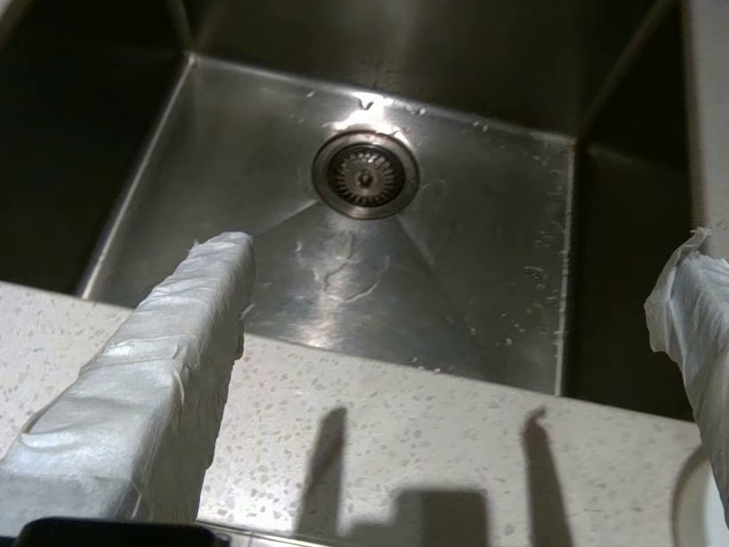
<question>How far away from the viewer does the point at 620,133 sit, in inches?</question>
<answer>The point at 620,133 sits about 23.2 inches away.</answer>
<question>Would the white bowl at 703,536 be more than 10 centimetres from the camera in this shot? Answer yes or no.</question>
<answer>Yes</answer>
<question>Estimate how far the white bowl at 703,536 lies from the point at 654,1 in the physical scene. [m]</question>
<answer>That's roughly 0.484 metres.</answer>
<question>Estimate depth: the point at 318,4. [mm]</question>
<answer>Roughly 627 millimetres from the viewpoint.</answer>
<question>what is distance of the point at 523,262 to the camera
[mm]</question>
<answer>I'd say 622 millimetres.</answer>
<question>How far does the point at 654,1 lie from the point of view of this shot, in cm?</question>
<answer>It's 53.9 centimetres away.</answer>
